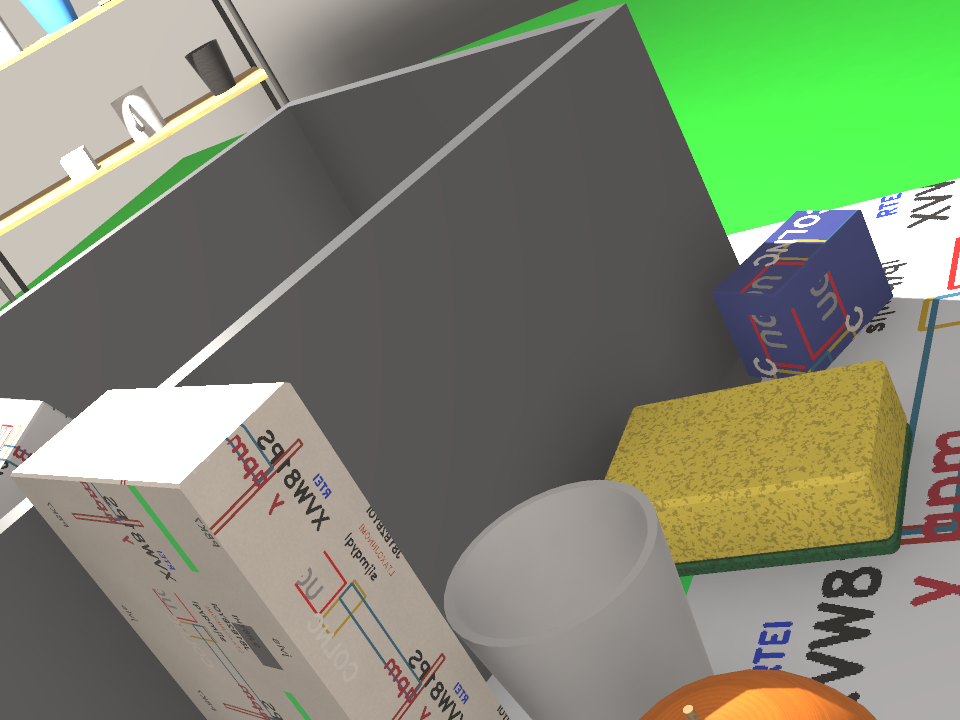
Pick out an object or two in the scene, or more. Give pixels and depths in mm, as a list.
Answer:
- sponge (774,470): 412 mm

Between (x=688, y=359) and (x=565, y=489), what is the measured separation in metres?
0.182

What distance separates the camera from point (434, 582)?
432 mm

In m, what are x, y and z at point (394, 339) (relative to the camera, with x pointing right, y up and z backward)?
(-0.030, 0.007, -0.419)

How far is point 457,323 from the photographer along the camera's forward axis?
0.439 metres

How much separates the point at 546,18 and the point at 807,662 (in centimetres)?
499.2

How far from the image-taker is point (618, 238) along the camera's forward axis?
0.499 meters

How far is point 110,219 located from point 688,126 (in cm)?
378.8

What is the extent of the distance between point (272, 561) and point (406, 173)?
40.5 centimetres

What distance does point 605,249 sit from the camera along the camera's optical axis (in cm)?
49.4

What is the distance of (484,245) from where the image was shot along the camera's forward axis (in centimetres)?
44.8

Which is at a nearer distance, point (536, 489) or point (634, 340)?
point (536, 489)

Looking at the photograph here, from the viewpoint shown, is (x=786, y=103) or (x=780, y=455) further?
(x=786, y=103)

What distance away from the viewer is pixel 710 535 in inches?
16.83

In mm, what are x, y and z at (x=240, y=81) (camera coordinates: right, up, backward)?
(-469, 545, -2307)

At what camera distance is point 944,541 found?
398mm

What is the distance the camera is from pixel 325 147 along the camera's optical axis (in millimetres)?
685

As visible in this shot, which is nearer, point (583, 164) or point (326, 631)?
point (326, 631)
